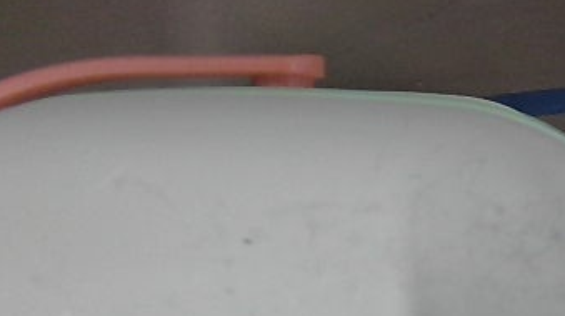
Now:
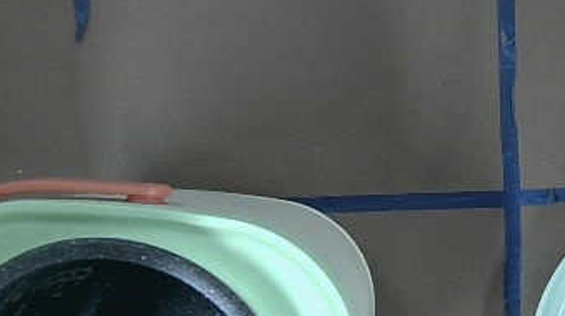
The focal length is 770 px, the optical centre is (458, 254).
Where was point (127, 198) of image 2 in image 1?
[252, 81]
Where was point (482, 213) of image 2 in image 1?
out of view
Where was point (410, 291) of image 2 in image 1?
out of view
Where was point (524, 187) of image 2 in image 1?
out of view
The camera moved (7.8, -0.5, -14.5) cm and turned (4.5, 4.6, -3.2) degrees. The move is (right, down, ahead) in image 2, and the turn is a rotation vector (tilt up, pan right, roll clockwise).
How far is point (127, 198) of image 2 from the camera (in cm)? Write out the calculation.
In image 1: (252, 81)
Lens distortion: small
Without the rotation = (252, 81) rotated by (-4.5, -4.6, 3.2) degrees = (196, 127)
Shift in y = 127 - 198 = -71 px
Pixels from centre = 127 - 254 = -127 px
Depth = (focal length * move down - pixels from centre * move ahead) / shift = (770 * (-0.5) - (-127) * (-14.5)) / (-71) = (-385 - 1841.5) / (-71) = -2226.5 / (-71) = 31.4 cm
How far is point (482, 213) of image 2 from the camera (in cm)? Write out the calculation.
In image 1: out of view, so can't triangulate
Depth by eye ≈ 46.2 cm
